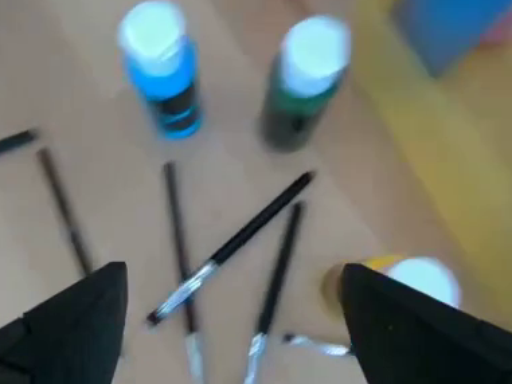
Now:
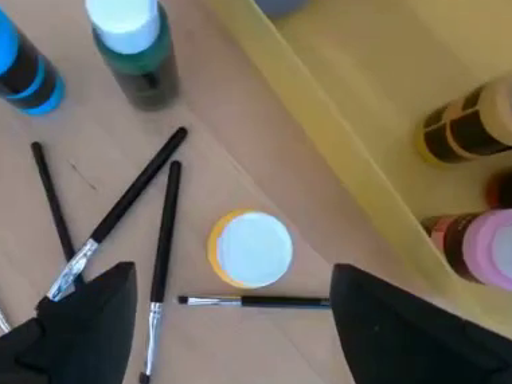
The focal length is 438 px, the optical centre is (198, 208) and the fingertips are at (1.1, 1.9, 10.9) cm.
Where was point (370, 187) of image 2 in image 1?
[489, 258]
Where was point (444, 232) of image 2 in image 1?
out of view
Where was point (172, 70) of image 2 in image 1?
[320, 118]
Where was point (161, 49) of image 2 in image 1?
[327, 98]
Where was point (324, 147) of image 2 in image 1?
[450, 211]
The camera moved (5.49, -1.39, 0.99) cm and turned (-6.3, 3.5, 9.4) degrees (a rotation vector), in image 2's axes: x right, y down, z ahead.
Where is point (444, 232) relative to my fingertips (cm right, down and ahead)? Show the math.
In image 1: out of view, so can't triangulate
Estimated depth ≈ 20.7 cm
Right of the camera = (x - centre x) * depth / focal length = (444 - 198) * 20.7 / 438 = 11.6 cm
Down from the camera = (y - centre y) * depth / focal length = (232 - 208) * 20.7 / 438 = 1.1 cm
From the fingertips = (right, down, depth) - fingertips = (11.6, 1.1, 20.7) - (1.1, 1.9, 10.9) = (10.5, -0.8, 9.8) cm
Between the fingers? no
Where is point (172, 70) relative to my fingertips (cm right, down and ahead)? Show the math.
In image 1: (320, 118)
Lens distortion: small
With the camera's turn undone = (320, 118) rotated by (6.3, -3.5, -9.4) degrees = (275, 51)
Parallax in x = 275 - 172 = 103 px
Pixels from centre = 275 - 198 = 77 px
Depth = (focal length * move right - pixels from centre * move ahead) / parallax = (438 * 5.49 - 77 * 0.99) / 103 = (2404.62 - 76.23) / 103 = 2328.39 / 103 = 22.6 cm
Right of the camera = (x - centre x) * depth / focal length = (172 - 198) * 22.6 / 438 = -1.3 cm
Down from the camera = (y - centre y) * depth / focal length = (70 - 208) * 22.6 / 438 = -7.1 cm
From the fingertips = (right, down, depth) - fingertips = (-1.3, -7.1, 22.6) - (1.1, 1.9, 10.9) = (-2.4, -9.0, 11.7) cm
Between the fingers? no
